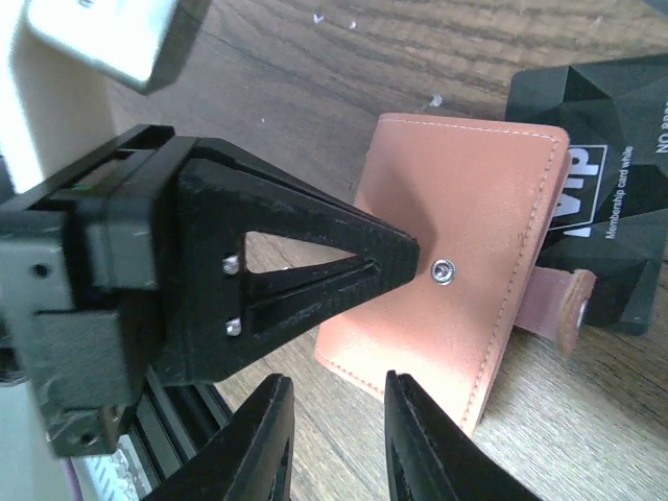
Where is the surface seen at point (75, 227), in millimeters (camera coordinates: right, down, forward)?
(-49, -5, 78)

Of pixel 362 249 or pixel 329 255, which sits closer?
pixel 362 249

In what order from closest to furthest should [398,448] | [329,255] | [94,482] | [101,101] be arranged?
[398,448] < [101,101] < [329,255] < [94,482]

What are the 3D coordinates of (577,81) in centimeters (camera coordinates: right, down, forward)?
(8.3, -5.7, 13.6)

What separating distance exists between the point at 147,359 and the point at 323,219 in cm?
6.0

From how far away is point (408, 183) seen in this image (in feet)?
0.498

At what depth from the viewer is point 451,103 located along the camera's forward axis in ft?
0.541

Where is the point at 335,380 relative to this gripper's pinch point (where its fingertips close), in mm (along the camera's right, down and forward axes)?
(0, 26, 95)

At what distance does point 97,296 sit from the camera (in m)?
0.085

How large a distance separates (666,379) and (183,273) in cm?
13.8

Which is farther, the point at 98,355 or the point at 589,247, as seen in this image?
the point at 589,247

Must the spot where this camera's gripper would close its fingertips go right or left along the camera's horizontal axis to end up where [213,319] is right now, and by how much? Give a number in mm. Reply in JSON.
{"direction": "left", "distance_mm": 35}

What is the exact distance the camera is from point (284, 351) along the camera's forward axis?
21.3 centimetres

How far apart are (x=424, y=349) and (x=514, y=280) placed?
0.129ft

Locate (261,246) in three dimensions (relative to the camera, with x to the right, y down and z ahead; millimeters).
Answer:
(-40, -2, 232)

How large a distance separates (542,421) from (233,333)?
10.5cm

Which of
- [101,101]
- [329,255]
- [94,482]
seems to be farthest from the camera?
[94,482]

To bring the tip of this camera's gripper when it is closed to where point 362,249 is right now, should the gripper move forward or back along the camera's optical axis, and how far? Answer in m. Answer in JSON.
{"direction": "forward", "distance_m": 0.033}

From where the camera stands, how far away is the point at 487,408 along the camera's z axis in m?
0.145

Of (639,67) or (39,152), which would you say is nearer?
(39,152)

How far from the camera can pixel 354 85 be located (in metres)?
0.198

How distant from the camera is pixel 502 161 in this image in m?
0.130

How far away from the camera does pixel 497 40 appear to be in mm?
155

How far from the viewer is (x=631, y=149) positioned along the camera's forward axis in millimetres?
125

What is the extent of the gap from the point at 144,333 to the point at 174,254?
21 millimetres

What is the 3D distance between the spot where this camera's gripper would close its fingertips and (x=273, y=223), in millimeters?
48

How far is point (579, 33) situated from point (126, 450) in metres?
0.363
